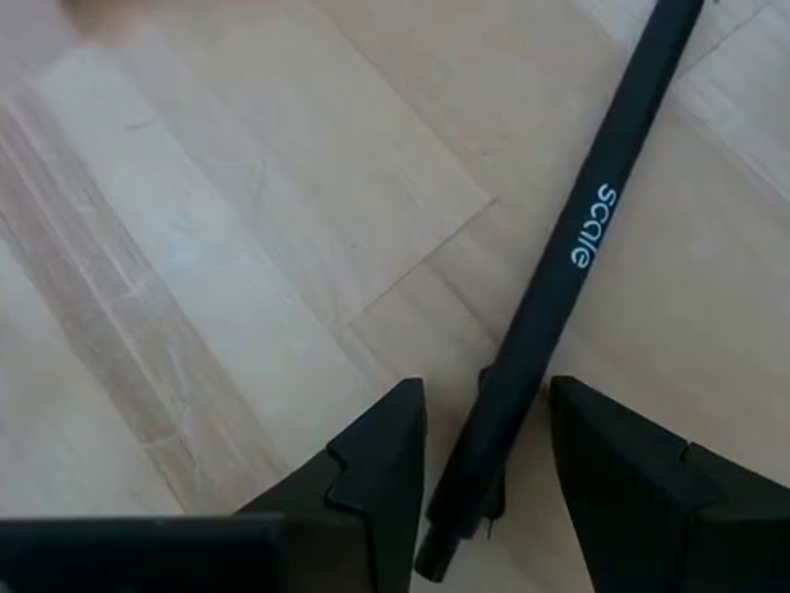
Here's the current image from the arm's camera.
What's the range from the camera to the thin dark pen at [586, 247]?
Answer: About 95 mm
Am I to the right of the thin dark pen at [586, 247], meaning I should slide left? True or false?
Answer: False
